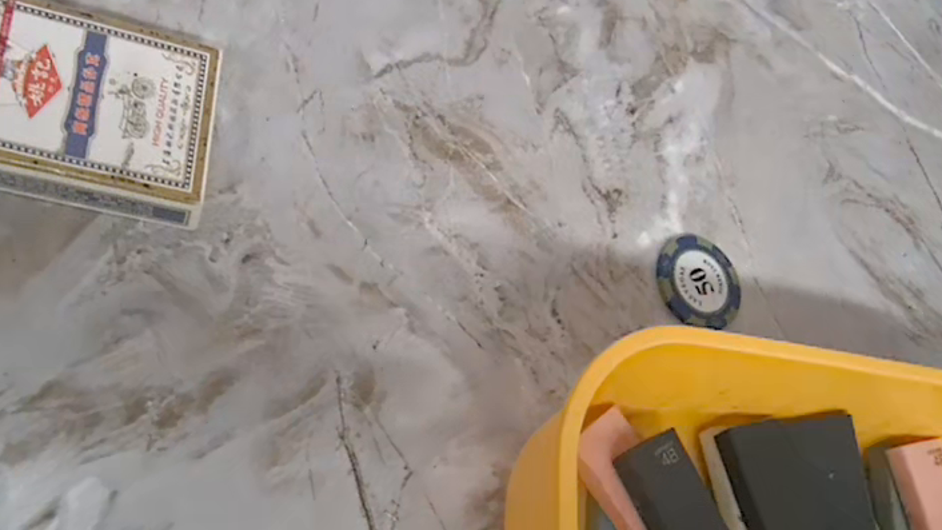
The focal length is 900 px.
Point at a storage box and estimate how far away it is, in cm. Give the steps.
Location: (92, 127)
Edges: (50, 200), (91, 12)
Span in the image = sqrt((91 - 50)^2 + (200 - 12)^2) = 192 px
True span: about 6.3 cm
Distance from the camera = focal length * true span / span in the image = 900 * 6.3 / 192 = 29.5 cm
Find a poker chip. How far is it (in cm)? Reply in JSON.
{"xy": [697, 277], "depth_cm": 37.5}
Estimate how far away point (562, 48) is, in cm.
39.4
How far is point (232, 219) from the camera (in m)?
0.317
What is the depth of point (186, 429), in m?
0.289
